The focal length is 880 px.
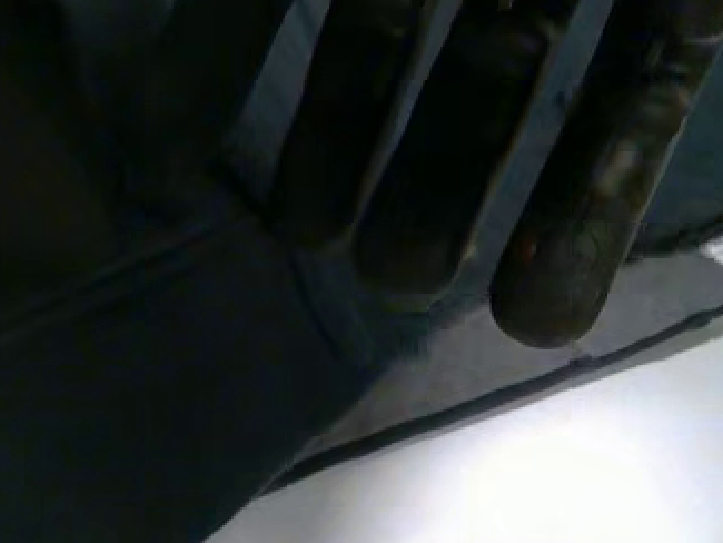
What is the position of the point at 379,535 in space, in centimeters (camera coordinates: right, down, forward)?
(0.3, 5.2, 17.2)

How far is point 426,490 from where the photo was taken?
0.190 metres

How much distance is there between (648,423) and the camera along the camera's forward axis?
0.279m

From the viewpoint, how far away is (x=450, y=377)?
20.8cm

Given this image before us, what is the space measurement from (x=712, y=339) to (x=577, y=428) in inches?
5.41

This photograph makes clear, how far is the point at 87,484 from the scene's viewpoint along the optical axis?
12.5cm

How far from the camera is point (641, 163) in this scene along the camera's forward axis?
4.69 inches

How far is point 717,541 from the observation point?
0.265 metres

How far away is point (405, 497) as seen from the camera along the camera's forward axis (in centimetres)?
18.4

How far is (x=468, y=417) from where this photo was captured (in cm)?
21.6

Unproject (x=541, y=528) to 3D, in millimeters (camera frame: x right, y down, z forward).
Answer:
(43, 61, 210)

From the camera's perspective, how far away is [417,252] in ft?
0.404

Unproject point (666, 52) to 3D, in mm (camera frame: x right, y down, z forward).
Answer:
(39, -28, 118)
